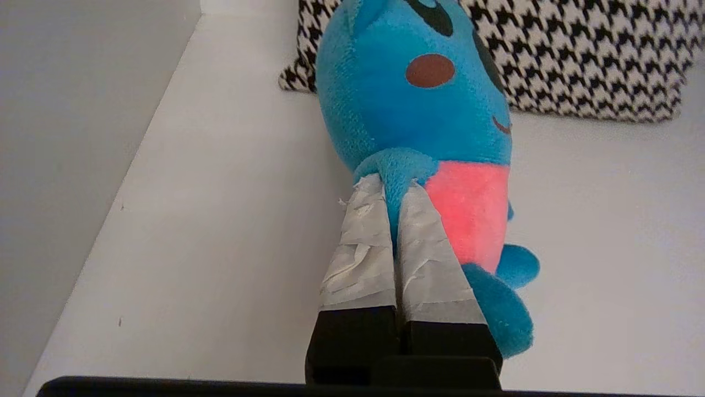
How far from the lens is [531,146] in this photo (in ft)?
1.19

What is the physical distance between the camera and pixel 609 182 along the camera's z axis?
337 mm

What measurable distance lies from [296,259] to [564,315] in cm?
18.1

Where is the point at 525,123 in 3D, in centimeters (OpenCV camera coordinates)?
(18.8, -8.8, 39.3)

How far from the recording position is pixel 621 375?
0.20m

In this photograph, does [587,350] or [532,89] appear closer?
[587,350]

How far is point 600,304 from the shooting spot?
237mm

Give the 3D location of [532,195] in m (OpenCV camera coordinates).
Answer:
(0.155, -0.007, 0.310)

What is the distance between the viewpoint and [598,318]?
0.23 m

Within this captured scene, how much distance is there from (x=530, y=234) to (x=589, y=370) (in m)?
0.10

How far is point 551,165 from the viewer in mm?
344

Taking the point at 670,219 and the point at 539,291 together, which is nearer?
the point at 539,291

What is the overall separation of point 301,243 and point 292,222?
2.1 centimetres

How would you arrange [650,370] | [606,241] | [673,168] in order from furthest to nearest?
1. [673,168]
2. [606,241]
3. [650,370]

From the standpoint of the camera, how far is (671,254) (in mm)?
277

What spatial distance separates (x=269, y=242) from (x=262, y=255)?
10mm

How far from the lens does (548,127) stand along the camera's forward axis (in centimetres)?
39.1
